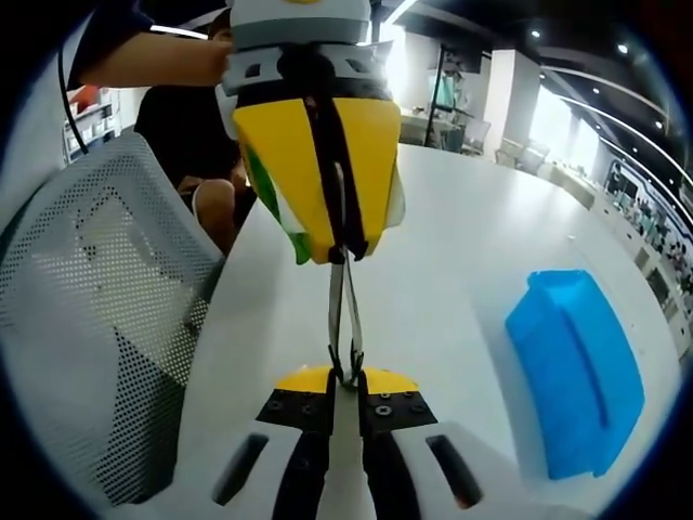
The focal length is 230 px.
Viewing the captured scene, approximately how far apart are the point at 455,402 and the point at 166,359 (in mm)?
205

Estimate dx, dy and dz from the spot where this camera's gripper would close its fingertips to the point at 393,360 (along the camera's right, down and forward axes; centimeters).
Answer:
(2.5, 0.1, 1.3)

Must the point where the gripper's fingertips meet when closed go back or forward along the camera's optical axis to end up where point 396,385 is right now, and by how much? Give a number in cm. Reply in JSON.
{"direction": "back", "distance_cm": 3.6}

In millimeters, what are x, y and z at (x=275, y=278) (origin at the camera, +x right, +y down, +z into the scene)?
(-62, 12, 185)

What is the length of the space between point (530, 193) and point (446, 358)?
0.60m

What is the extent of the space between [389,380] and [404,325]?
0.07 metres

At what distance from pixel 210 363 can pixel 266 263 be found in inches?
4.03

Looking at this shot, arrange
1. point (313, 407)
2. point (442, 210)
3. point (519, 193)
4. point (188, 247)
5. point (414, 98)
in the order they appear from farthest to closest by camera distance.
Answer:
point (414, 98) → point (519, 193) → point (442, 210) → point (188, 247) → point (313, 407)

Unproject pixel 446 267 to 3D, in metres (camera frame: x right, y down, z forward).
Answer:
(0.095, 0.003, 0.209)

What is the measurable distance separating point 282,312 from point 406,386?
10.6 centimetres

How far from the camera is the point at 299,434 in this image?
0.06 m

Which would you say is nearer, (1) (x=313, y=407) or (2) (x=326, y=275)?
(1) (x=313, y=407)

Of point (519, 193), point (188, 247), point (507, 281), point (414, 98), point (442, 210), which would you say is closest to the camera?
point (188, 247)

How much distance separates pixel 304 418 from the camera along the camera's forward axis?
66 millimetres

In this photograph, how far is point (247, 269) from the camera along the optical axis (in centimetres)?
19.1

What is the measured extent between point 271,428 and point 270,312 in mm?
109

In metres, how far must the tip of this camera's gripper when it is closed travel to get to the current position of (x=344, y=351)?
0.02

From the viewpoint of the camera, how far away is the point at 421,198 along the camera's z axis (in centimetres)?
31.9

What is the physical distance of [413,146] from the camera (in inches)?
23.57

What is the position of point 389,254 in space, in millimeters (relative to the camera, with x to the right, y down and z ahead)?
(38, -10, 218)

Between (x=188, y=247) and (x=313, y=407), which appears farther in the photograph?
(x=188, y=247)

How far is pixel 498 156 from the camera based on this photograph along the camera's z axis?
2081 millimetres

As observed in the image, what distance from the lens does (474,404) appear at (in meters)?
0.11

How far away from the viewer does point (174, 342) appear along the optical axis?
13.3cm

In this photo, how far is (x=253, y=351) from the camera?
0.14 meters

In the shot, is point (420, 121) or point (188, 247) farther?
point (420, 121)

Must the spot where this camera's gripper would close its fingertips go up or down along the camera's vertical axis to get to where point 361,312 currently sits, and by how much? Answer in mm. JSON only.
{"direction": "up", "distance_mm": 26}
